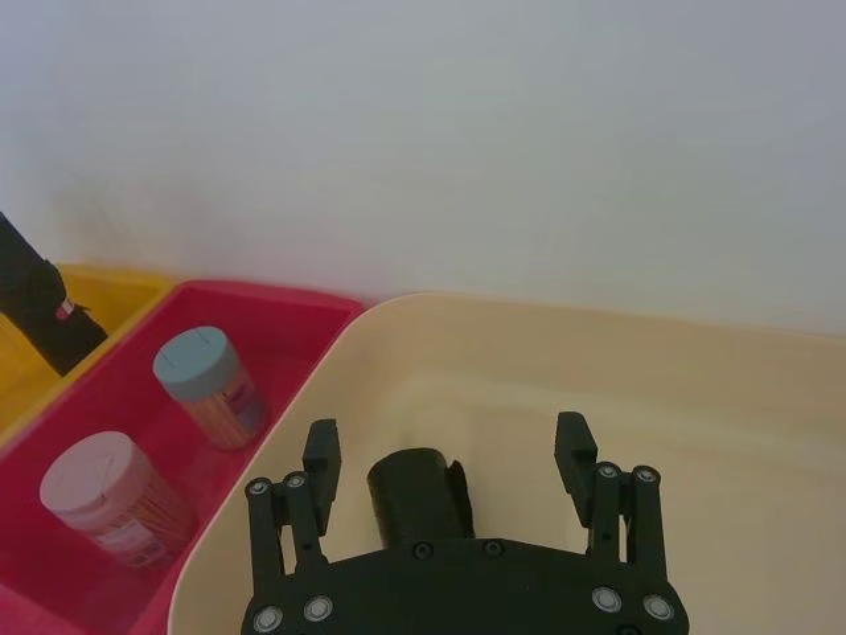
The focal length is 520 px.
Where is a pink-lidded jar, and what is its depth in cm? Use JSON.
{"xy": [103, 488], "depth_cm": 27.1}
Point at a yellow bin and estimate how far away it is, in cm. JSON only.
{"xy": [119, 296], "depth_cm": 46.5}
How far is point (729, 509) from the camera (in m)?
0.290
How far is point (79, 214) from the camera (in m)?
0.458
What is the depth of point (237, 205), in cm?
38.0
